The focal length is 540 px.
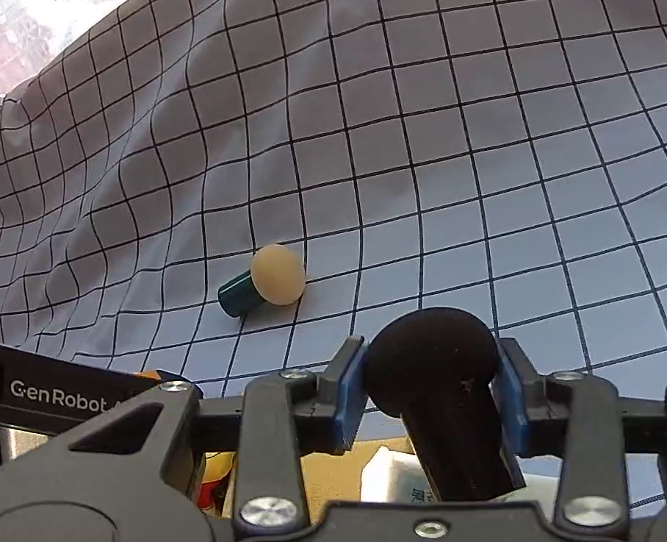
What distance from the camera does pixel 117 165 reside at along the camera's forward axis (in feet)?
1.394

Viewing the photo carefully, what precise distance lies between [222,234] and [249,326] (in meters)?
0.080

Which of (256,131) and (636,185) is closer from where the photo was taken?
(636,185)

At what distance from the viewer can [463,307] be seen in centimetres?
27.8

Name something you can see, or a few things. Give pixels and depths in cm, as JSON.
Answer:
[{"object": "black sponge applicator", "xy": [433, 361], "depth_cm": 11.9}]

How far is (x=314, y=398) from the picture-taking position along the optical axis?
0.105 metres

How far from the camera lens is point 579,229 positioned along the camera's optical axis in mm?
279

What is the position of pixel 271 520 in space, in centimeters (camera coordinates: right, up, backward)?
(-0.8, -2.9, -6.0)

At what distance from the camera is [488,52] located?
1.111ft

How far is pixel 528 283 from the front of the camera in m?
0.269

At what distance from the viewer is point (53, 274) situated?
45.9cm

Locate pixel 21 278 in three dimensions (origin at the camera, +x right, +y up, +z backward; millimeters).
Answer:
(-312, -14, -482)

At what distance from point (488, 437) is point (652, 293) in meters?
0.163

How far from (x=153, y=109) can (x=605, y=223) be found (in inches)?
13.41

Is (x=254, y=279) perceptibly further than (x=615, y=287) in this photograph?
Yes

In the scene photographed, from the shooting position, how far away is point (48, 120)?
490mm

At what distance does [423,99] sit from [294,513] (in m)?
0.327

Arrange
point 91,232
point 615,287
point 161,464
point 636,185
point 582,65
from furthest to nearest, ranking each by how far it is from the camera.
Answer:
point 91,232
point 582,65
point 636,185
point 615,287
point 161,464
